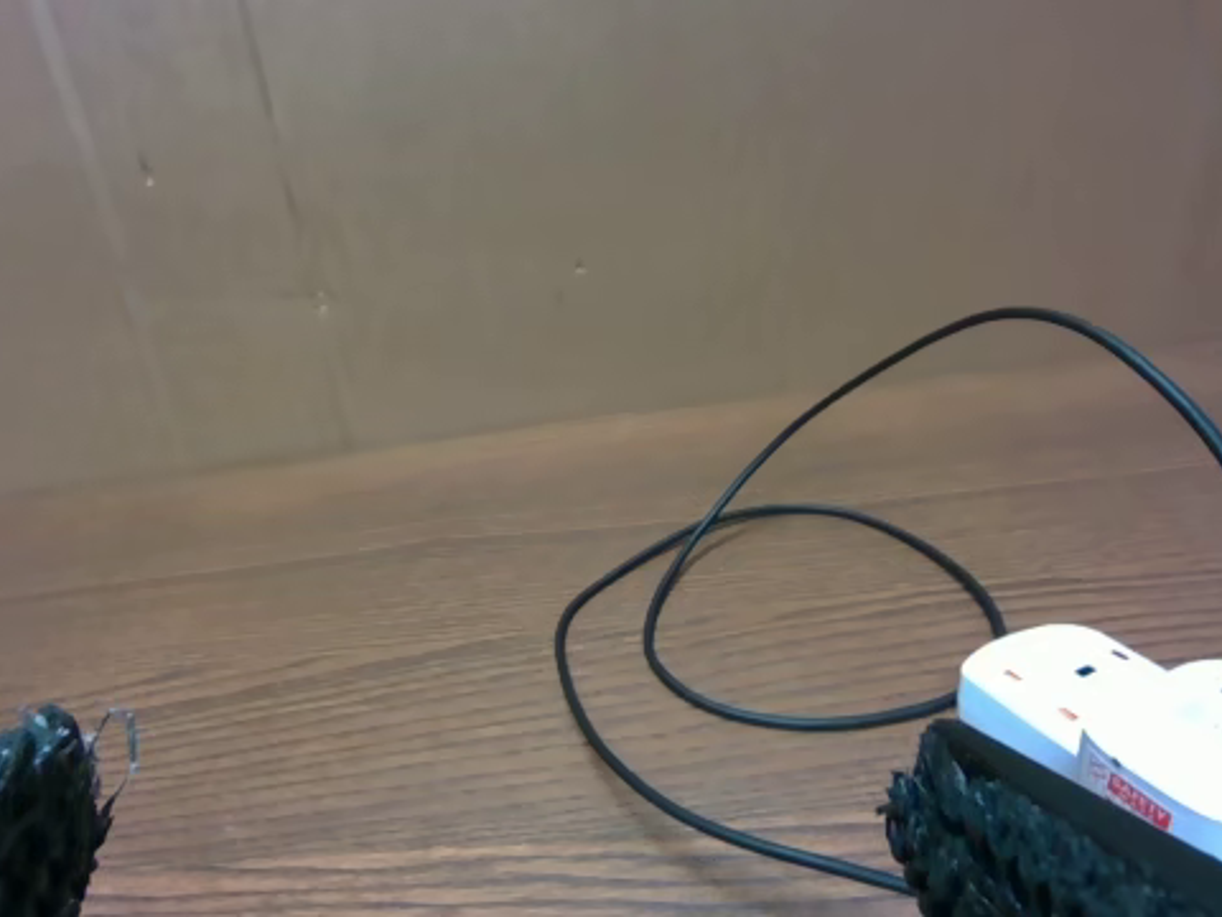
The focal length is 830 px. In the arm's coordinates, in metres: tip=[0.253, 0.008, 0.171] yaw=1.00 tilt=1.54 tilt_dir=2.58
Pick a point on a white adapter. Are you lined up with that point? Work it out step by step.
White adapter: at (1151, 734)
Going straight down, the gripper lands: below the image
Gap right in the image ≈ 0.168 m
Gap up in the image ≈ 0.112 m
Image right, in the arm's axes = (cos(yaw), sin(yaw)) = (cos(1.00), sin(1.00)) = (0.540, 0.841)
Image up, in the arm's axes = (-sin(yaw), cos(yaw)) = (-0.841, 0.540)
Move = gap right × image right + gap up × image up = 0.168 × (0.540, 0.841) + 0.112 × (-0.841, 0.540) = (-0.003, 0.202) m
Target = tip + move = (0.253, 0.008) + (-0.003, 0.202) = (0.250, 0.210) m
Distance to move = √((-0.003)² + 0.202²) = 0.202 m
Lined up (within 0.02 m)? 0.202 ≥ 0.02, so no
